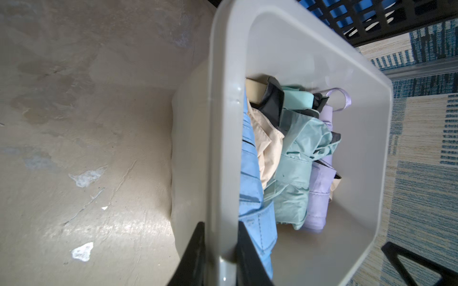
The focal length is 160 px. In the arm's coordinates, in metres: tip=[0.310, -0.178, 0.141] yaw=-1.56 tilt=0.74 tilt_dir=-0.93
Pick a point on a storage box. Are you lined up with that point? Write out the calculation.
Storage box: pixel (309, 49)
Where the gripper would land if lowered vertically: (161, 178)
Error right in the image: about 0.082 m
Error up in the image: about 0.116 m
Image right, in the arm's axes = (cos(yaw), sin(yaw)) = (cos(-1.56), sin(-1.56)) = (0.011, -1.000)
Image up, in the arm's axes = (-sin(yaw), cos(yaw)) = (1.000, 0.011)
Move = error right * image right + error up * image up = 0.082 * (0.011, -1.000) + 0.116 * (1.000, 0.011) = (0.117, -0.081) m
New position = tip + move = (0.310, -0.178) + (0.117, -0.081) = (0.427, -0.259) m
Distance to move = sqrt(0.117^2 + (-0.081)^2) = 0.142 m
Lined up (within 0.02 m)? 0.142 >= 0.02, so no
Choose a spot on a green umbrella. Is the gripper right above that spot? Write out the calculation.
Green umbrella: pixel (295, 173)
Where the gripper would land if lowered vertically: (161, 178)
Error right in the image: about 0.129 m
Error up in the image: about 0.006 m
Image right, in the arm's axes = (cos(yaw), sin(yaw)) = (cos(-1.56), sin(-1.56)) = (0.011, -1.000)
Image up, in the arm's axes = (-sin(yaw), cos(yaw)) = (1.000, 0.011)
Move = error right * image right + error up * image up = 0.129 * (0.011, -1.000) + 0.006 * (1.000, 0.011) = (0.007, -0.129) m
New position = tip + move = (0.310, -0.178) + (0.007, -0.129) = (0.317, -0.307) m
Distance to move = sqrt(0.007^2 + (-0.129)^2) = 0.129 m
Lined up (within 0.02 m)? 0.129 >= 0.02, so no
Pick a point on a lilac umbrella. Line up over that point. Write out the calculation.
Lilac umbrella: pixel (320, 193)
Where the gripper would land if lowered vertically: (161, 178)
Error right in the image: about 0.187 m
Error up in the image: about -0.030 m
Image right, in the arm's axes = (cos(yaw), sin(yaw)) = (cos(-1.56), sin(-1.56)) = (0.011, -1.000)
Image up, in the arm's axes = (-sin(yaw), cos(yaw)) = (1.000, 0.011)
Move = error right * image right + error up * image up = 0.187 * (0.011, -1.000) + (-0.030) * (1.000, 0.011) = (-0.028, -0.187) m
New position = tip + move = (0.310, -0.178) + (-0.028, -0.187) = (0.282, -0.365) m
Distance to move = sqrt((-0.028)^2 + (-0.187)^2) = 0.189 m
Lined up before moving (within 0.02 m)? 0.189 >= 0.02, so no
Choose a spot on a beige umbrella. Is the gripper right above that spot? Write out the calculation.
Beige umbrella: pixel (267, 148)
Where the gripper would land if lowered vertically: (161, 178)
Error right in the image: about 0.090 m
Error up in the image: about 0.036 m
Image right, in the arm's axes = (cos(yaw), sin(yaw)) = (cos(-1.56), sin(-1.56)) = (0.011, -1.000)
Image up, in the arm's axes = (-sin(yaw), cos(yaw)) = (1.000, 0.011)
Move = error right * image right + error up * image up = 0.090 * (0.011, -1.000) + 0.036 * (1.000, 0.011) = (0.037, -0.090) m
New position = tip + move = (0.310, -0.178) + (0.037, -0.090) = (0.347, -0.268) m
Distance to move = sqrt(0.037^2 + (-0.090)^2) = 0.097 m
Lined up (within 0.02 m)? 0.097 >= 0.02, so no
